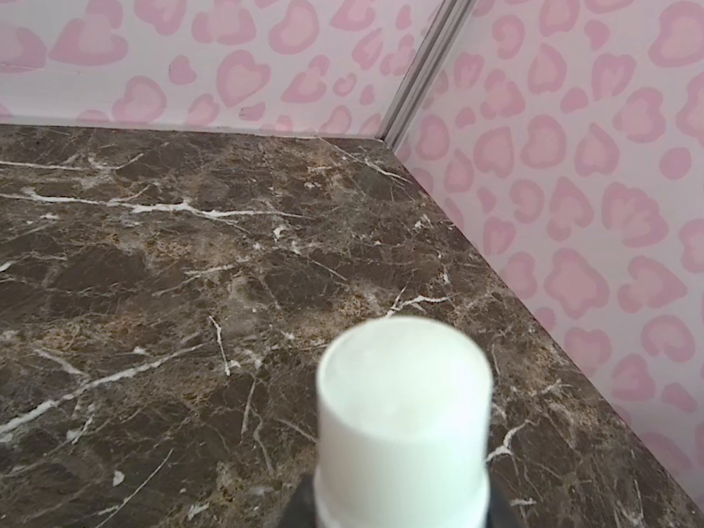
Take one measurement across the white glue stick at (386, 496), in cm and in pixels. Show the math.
Real span ≈ 2.3 cm
Edges: (315, 495), (488, 499)
Span in pixels = √((488 - 315)² + (499 - 495)²) = 173 px
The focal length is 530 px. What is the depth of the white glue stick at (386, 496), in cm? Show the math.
Distance from the camera = focal length · real span / span in pixels = 530 · 2.3 / 173 = 7.0 cm
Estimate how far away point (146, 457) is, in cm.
34.3
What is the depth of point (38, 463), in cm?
31.2
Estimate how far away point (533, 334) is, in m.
0.656
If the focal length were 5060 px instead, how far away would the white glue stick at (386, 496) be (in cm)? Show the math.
Distance from the camera = focal length · real span / span in pixels = 5060 · 2.3 / 173 = 67.3 cm
